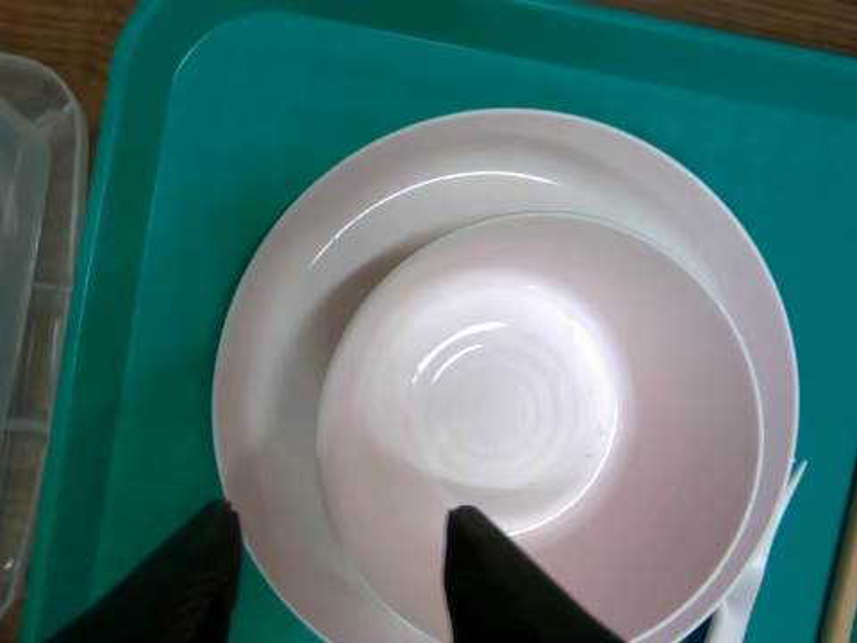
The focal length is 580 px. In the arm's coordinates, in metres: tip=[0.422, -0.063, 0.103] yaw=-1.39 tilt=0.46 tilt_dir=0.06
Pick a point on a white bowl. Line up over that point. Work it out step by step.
White bowl: at (543, 392)
Going straight down, the gripper lands at: (324, 437)
Offset right in the image ≈ 0.072 m
Offset up in the image ≈ 0.011 m
Image right, in the arm's axes = (cos(yaw), sin(yaw)) = (cos(-1.39), sin(-1.39)) = (0.180, -0.984)
Image up, in the arm's axes = (-sin(yaw), cos(yaw)) = (0.984, 0.180)
Move = offset right · image right + offset up · image up = 0.072 · (0.180, -0.984) + 0.011 · (0.984, 0.180) = (0.024, -0.069) m
New position = tip + move = (0.422, -0.063) + (0.024, -0.069) = (0.446, -0.132) m
Distance to move = √(0.024² + (-0.069)²) = 0.073 m
Lined up to begin with (within 0.02 m)? 0.073 ≥ 0.02, so no
